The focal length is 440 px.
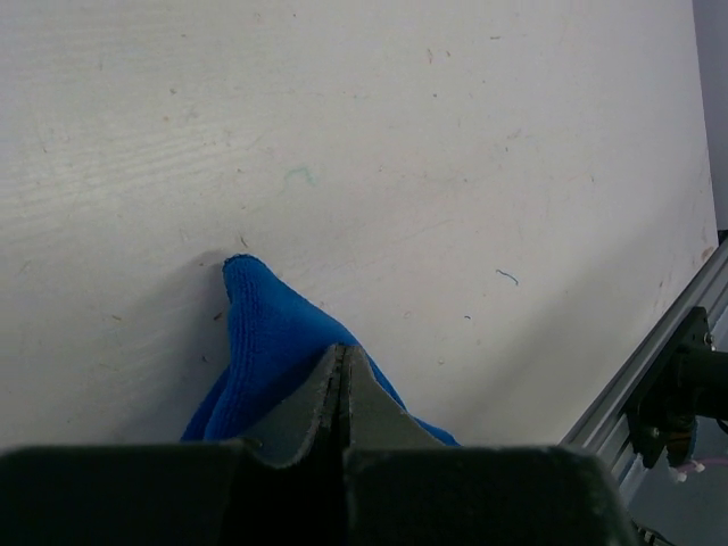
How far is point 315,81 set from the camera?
187mm

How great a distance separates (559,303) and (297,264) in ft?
0.689

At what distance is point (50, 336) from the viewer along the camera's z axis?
0.130 m

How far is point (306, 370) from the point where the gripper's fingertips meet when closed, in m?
0.016

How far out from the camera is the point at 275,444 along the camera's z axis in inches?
2.81

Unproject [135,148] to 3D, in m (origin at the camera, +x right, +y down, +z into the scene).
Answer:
(-0.077, -0.042, 0.144)

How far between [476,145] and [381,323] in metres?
0.121

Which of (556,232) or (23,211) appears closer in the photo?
(23,211)

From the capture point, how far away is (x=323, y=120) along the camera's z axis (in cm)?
19.0

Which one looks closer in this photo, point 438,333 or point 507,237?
point 438,333

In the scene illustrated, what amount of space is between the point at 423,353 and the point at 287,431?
0.509 ft

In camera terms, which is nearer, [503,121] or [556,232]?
[503,121]

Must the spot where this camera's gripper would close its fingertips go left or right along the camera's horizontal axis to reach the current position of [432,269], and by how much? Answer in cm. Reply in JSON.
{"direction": "right", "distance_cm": 4.0}

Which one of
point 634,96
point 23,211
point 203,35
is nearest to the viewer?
point 23,211

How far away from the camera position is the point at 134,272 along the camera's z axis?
0.473ft

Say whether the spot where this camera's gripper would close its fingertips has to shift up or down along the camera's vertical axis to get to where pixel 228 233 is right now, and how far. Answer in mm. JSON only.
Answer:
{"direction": "up", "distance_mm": 40}

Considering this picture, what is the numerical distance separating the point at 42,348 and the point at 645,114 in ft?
1.583

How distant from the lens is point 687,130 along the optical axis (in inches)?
19.03

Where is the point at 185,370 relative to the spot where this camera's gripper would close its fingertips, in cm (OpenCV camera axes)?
(-5.7, 0.8, 0.6)

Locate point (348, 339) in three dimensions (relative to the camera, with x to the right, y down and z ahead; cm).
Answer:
(-0.8, 2.2, 15.7)

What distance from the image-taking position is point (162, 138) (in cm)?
14.9

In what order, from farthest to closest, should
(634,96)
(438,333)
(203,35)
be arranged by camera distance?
(634,96)
(438,333)
(203,35)

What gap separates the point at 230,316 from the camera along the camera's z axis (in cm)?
14.2

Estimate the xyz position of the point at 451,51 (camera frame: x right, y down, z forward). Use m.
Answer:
(0.043, -0.123, 0.240)

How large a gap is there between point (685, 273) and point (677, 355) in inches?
4.44

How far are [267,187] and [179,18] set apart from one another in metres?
0.064

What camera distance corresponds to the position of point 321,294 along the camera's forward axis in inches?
7.44
